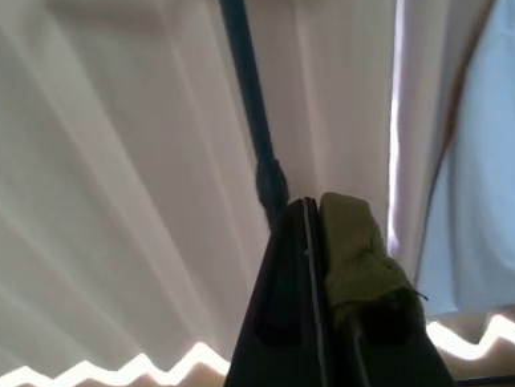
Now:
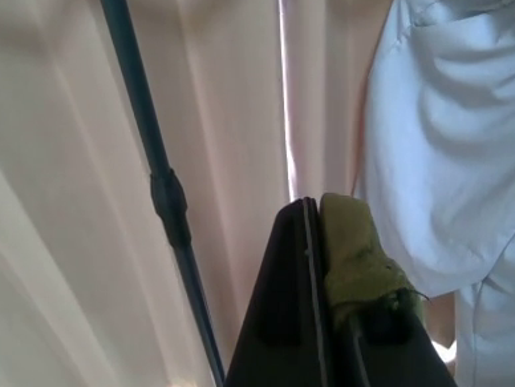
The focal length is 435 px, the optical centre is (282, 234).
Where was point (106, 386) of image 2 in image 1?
[202, 331]
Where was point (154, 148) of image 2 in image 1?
[263, 141]
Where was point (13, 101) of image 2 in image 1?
[131, 77]
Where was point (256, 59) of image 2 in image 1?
[372, 34]
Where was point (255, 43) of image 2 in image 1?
[372, 17]
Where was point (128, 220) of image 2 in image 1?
[229, 189]
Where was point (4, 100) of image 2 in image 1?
[123, 76]
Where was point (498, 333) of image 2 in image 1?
out of view
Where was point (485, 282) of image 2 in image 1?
out of view
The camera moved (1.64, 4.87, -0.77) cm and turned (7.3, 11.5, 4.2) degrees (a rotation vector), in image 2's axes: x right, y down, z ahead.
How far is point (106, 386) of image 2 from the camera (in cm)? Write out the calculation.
In image 1: (202, 331)
Lens distortion: small
Without the rotation = (202, 331) rotated by (-7.3, -11.5, -4.2) degrees = (112, 409)
Disparity in y = 409 - 386 = 23 px
Pixels from centre = 409 - 234 = 175 px
Depth = (focal length · move down - pixels from centre · move ahead) / disparity = (435 · 4.87 - 175 · (-0.77)) / 23 = (2118.45 - (-134.75)) / 23 = 2253.2 / 23 = 98.0 cm
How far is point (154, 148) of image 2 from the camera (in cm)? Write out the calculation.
In image 1: (263, 141)
Lens distortion: small
Without the rotation = (263, 141) rotated by (-7.3, -11.5, -4.2) degrees = (170, 201)
Disparity in y = 201 - 148 = 53 px
Pixels from centre = 201 - 234 = -33 px
Depth = (focal length · move down - pixels from centre · move ahead) / disparity = (435 · 4.87 - (-33) · (-0.77)) / 53 = (2118.45 - 25.41) / 53 = 2093.04 / 53 = 39.5 cm
